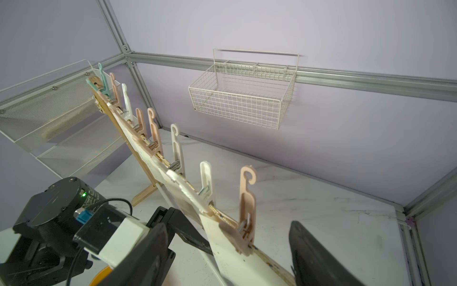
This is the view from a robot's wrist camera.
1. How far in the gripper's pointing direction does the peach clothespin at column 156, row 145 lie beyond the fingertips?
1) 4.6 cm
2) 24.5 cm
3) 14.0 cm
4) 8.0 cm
3)
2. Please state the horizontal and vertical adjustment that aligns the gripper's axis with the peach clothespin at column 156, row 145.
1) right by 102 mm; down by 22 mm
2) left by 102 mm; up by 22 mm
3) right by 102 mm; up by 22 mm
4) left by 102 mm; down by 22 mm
4)
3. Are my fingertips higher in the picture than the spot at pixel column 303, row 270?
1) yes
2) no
1)
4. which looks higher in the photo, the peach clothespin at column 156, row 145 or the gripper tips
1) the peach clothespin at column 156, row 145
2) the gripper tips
1)
